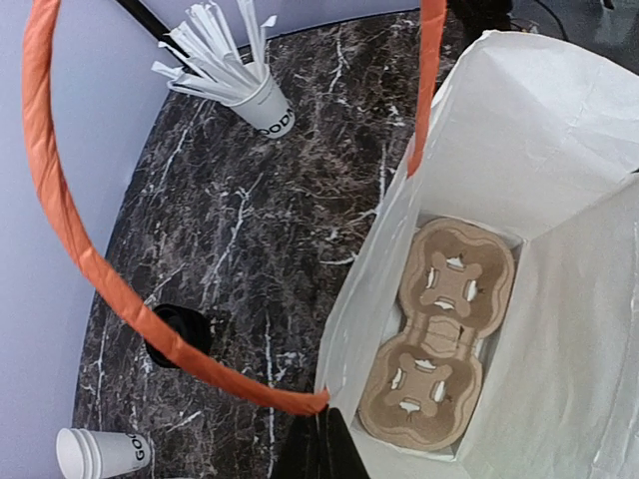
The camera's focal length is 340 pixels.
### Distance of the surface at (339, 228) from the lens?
442 mm.

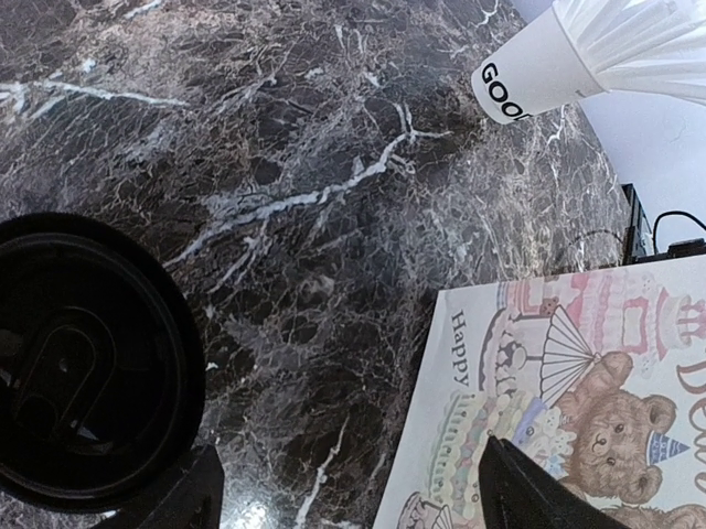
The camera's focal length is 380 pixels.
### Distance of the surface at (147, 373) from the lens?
103 mm.

